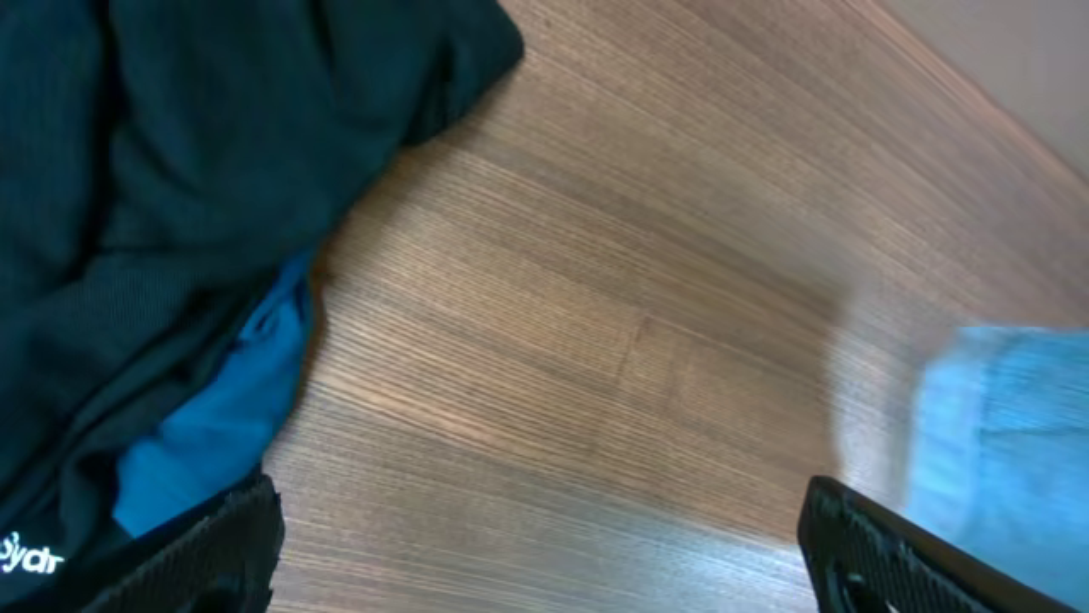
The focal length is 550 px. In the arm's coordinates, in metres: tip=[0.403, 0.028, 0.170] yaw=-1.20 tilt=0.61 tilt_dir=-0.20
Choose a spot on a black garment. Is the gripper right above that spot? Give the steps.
Black garment: pixel (210, 118)
Going straight down, the gripper lands at: (409, 395)
Offset right in the picture ≈ -0.075 m
Offset up in the picture ≈ 0.100 m
Picture right, in the arm's axes = (cos(yaw), sin(yaw)) = (cos(-1.20), sin(-1.20)) = (0.362, -0.932)
Picture up, in the arm's axes = (-sin(yaw), cos(yaw)) = (0.932, 0.362)
Move = offset right × picture right + offset up × picture up = -0.075 × (0.362, -0.932) + 0.100 × (0.932, 0.362) = (0.066, 0.106) m
New position = tip + move = (0.403, 0.028) + (0.066, 0.106) = (0.469, 0.134) m
Distance to move = √(0.066² + 0.106²) = 0.125 m
Lined up (within 0.02 m)? 0.125 ≥ 0.02, so no
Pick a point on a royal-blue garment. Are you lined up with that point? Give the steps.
Royal-blue garment: pixel (201, 450)
Going straight down, the gripper lands at: (409, 395)
Offset right in the picture ≈ -0.081 m
Offset up in the picture ≈ -0.016 m
Picture right, in the arm's axes = (cos(yaw), sin(yaw)) = (cos(-1.20), sin(-1.20)) = (0.362, -0.932)
Picture up, in the arm's axes = (-sin(yaw), cos(yaw)) = (0.932, 0.362)
Move = offset right × picture right + offset up × picture up = -0.081 × (0.362, -0.932) + (-0.016) × (0.932, 0.362) = (-0.044, 0.070) m
New position = tip + move = (0.403, 0.028) + (-0.044, 0.070) = (0.359, 0.098) m
Distance to move = √((-0.044)² + 0.070²) = 0.083 m
Lined up (within 0.02 m)? 0.083 ≥ 0.02, so no
